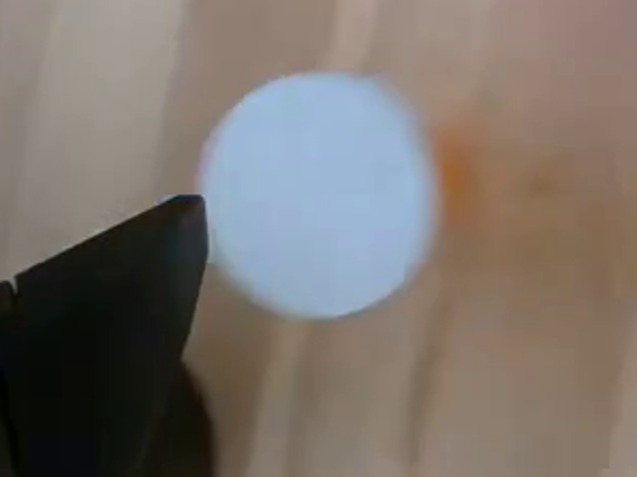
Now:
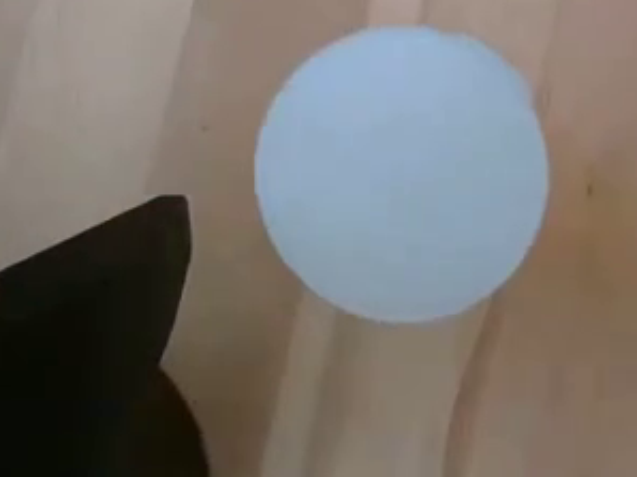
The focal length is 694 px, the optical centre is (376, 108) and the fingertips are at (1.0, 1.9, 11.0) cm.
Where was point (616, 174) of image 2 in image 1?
[558, 170]
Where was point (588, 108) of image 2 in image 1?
[528, 110]
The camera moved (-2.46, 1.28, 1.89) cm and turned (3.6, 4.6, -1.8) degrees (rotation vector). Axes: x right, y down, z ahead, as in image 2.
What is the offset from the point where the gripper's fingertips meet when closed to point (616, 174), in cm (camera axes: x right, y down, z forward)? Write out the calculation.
In image 1: (558, 170)
Lens distortion: small
With the camera's turn undone = (558, 170) rotated by (-3.6, -4.6, 1.8) degrees = (498, 218)
Shift in x = 498 - 616 = -118 px
Pixels from centre = 498 - 376 = 122 px
Depth = (focal length * move right - pixels from centre * move ahead) / shift = (694 * (-2.46) - 122 * 1.89) / (-118) = (-1707.24 - 230.58) / (-118) = -1937.82 / (-118) = 16.4 cm
Right of the camera = (x - centre x) * depth / focal length = (616 - 376) * 16.4 / 694 = 5.7 cm
Down from the camera = (y - centre y) * depth / focal length = (174 - 108) * 16.4 / 694 = 1.6 cm
Offset = (right, down, depth) - fingertips = (5.7, 1.6, 16.4) - (1.0, 1.9, 11.0) = (4.7, -0.3, 5.4) cm
Would closing now pinch that exact spot? no
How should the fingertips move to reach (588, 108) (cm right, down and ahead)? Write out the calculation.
In image 1: (528, 110)
Lens distortion: small
With the camera's turn undone = (528, 110) rotated by (-3.6, -4.6, 1.8) degrees = (470, 157)
Shift in x = 470 - 588 = -118 px
Pixels from centre = 470 - 376 = 94 px
Depth = (focal length * move right - pixels from centre * move ahead) / shift = (694 * (-2.46) - 94 * 1.89) / (-118) = (-1707.24 - 177.66) / (-118) = -1884.9 / (-118) = 16.0 cm
Right of the camera = (x - centre x) * depth / focal length = (588 - 376) * 16.0 / 694 = 4.9 cm
Down from the camera = (y - centre y) * depth / focal length = (108 - 108) * 16.0 / 694 = 0.0 cm
Offset = (right, down, depth) - fingertips = (4.9, 0.0, 16.0) - (1.0, 1.9, 11.0) = (3.9, -1.9, 5.0) cm
Would closing now pinch that exact spot? no
